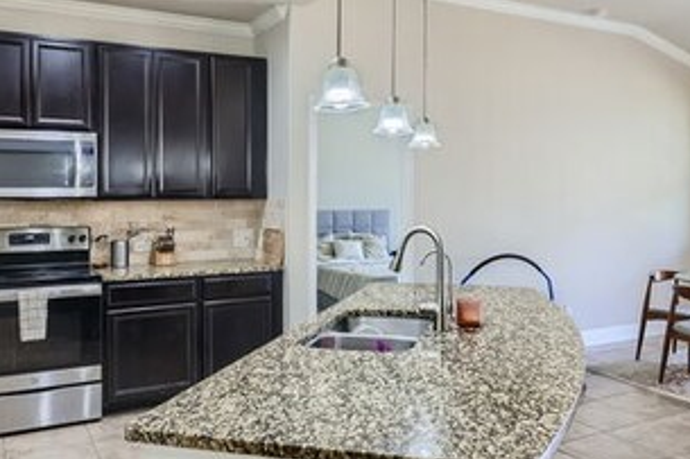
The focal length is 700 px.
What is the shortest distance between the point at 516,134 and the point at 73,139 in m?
3.46

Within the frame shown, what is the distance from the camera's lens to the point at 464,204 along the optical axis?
5.53 meters

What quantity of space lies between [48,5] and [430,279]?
130 inches

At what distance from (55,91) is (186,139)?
0.85m

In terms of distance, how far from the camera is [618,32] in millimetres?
6353

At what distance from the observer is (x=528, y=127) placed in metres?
5.85

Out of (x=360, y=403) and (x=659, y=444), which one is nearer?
(x=360, y=403)

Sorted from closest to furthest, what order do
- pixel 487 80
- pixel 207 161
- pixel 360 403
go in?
pixel 360 403, pixel 207 161, pixel 487 80

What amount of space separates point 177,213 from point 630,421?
325cm

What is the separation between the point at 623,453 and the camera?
3.75 m

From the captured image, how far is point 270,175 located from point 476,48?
2.02 metres

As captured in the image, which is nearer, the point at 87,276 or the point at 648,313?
the point at 87,276

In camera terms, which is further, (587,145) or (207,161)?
(587,145)

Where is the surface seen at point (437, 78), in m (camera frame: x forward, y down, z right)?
(5.38, -1.19, 0.73)

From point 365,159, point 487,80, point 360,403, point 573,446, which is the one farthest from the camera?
point 365,159

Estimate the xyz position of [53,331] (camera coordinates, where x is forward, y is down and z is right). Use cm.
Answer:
(406, 57, -166)

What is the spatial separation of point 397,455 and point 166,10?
408cm

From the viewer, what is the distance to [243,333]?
15.2ft

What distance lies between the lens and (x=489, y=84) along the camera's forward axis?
5643mm

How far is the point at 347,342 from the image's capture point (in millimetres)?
2622

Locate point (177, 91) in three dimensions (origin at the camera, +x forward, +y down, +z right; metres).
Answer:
(4.62, -0.92, -1.11)

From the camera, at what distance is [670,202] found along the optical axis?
679 centimetres

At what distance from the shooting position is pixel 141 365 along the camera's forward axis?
4.35 metres
